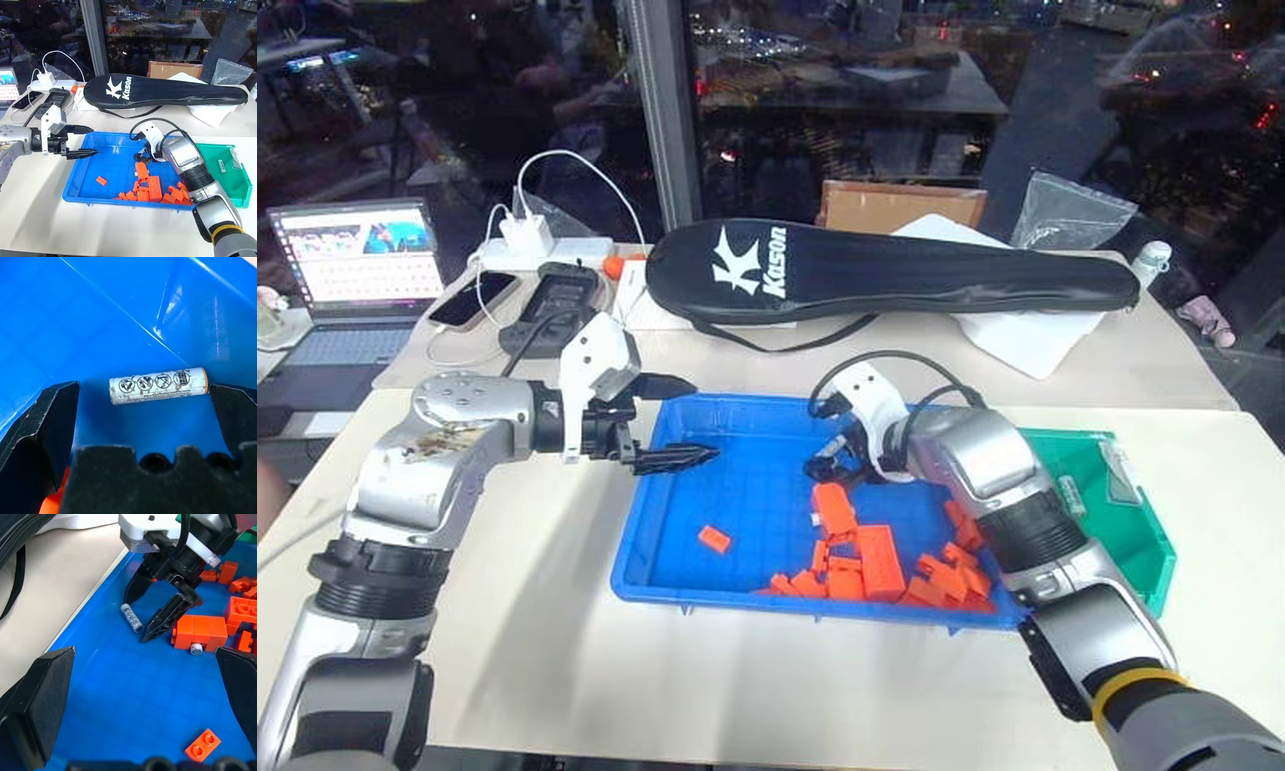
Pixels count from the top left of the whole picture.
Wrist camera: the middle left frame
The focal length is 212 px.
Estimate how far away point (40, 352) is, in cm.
11.2
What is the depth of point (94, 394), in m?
0.105
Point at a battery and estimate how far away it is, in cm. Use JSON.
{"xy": [157, 386], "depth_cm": 9.8}
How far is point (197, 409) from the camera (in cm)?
10.0
